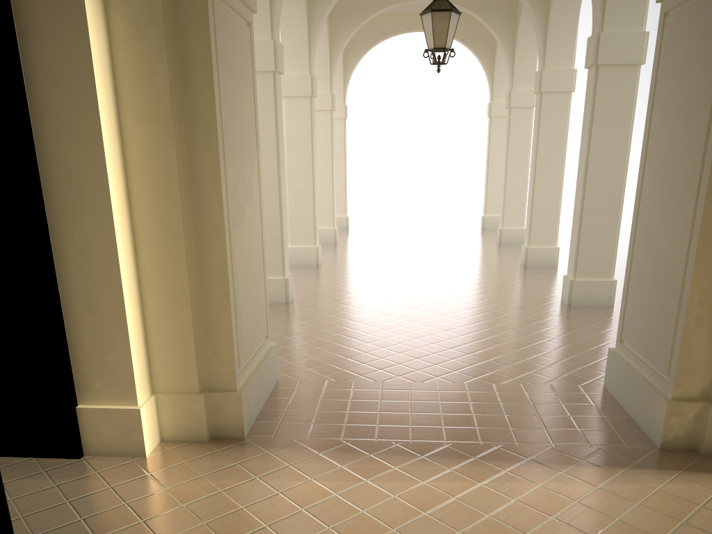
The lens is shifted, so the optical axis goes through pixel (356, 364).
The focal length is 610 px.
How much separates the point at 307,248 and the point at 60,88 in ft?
31.8

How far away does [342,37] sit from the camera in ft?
52.1

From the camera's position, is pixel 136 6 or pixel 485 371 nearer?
pixel 136 6

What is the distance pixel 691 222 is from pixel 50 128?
476 centimetres

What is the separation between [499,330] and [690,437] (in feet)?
12.4

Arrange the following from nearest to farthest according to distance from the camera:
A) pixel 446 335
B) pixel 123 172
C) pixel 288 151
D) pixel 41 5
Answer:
pixel 41 5 → pixel 123 172 → pixel 446 335 → pixel 288 151

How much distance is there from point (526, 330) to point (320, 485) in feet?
16.4

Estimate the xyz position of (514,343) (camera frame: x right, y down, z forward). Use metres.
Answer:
(2.07, -0.28, 7.98)

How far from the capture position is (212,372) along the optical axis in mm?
5189

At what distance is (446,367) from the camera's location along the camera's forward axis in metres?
7.07

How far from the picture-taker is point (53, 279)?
4.55 meters

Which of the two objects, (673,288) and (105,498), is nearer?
(105,498)

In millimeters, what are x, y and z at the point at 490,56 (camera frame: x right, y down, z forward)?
(4239, -9688, 19185)

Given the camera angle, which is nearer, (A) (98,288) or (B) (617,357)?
(A) (98,288)

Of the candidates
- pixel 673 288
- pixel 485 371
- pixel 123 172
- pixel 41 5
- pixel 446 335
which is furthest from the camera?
pixel 446 335

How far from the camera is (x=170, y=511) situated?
4.22 metres

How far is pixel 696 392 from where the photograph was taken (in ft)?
16.2

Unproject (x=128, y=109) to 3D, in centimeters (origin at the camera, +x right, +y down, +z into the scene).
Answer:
(-166, -187, 446)

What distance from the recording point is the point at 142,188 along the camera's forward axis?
464cm

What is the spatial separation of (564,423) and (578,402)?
1.91 ft

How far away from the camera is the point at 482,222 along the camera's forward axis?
2086cm

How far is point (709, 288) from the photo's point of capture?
4662 mm

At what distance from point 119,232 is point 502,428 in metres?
3.57
